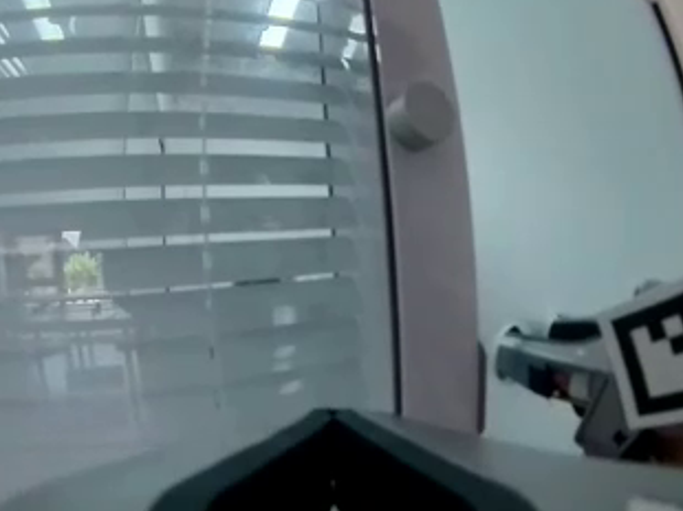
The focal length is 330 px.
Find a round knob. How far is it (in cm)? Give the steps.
Pixel: (419, 113)
Edges: (399, 96), (443, 140)
Span in pixels = √((443 − 399)² + (140 − 96)²) = 62 px
Actual span ≈ 3.1 cm
Distance = focal length × actual span / span in pixels = 330 × 3.1 / 62 = 16.5 cm
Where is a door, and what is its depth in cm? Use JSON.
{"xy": [549, 131], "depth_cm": 28.8}
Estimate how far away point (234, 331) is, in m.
0.136
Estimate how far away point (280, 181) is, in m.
0.145
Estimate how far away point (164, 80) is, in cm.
12.7
